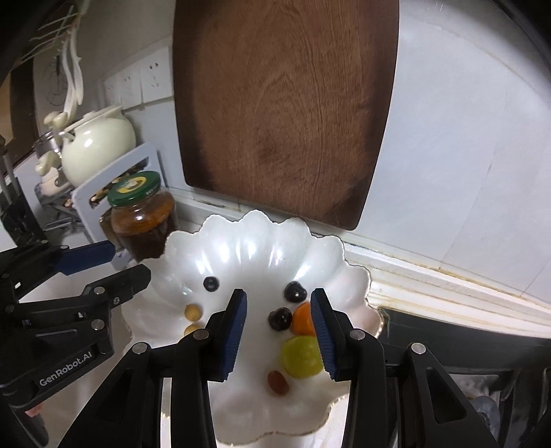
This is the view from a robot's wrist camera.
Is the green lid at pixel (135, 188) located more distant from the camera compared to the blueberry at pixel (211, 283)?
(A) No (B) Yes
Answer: A
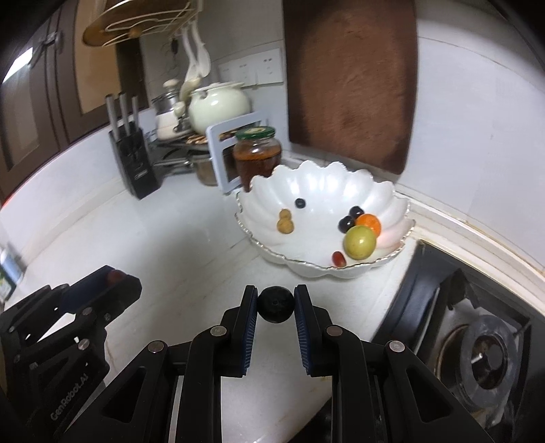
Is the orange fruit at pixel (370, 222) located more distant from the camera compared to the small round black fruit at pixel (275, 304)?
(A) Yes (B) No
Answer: A
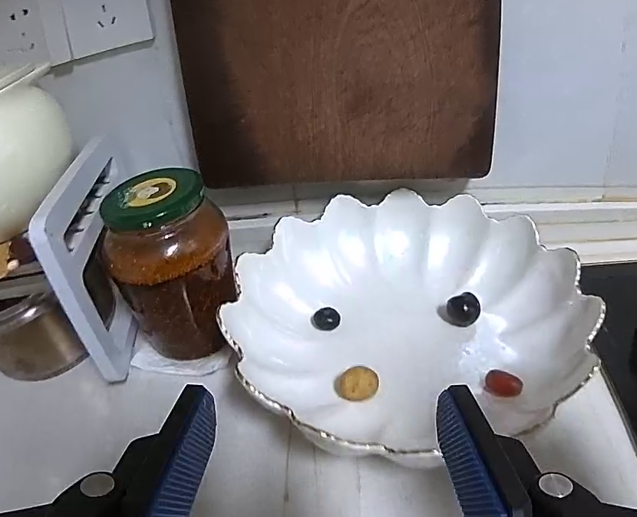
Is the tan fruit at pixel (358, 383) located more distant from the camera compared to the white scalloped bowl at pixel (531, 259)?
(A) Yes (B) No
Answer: B
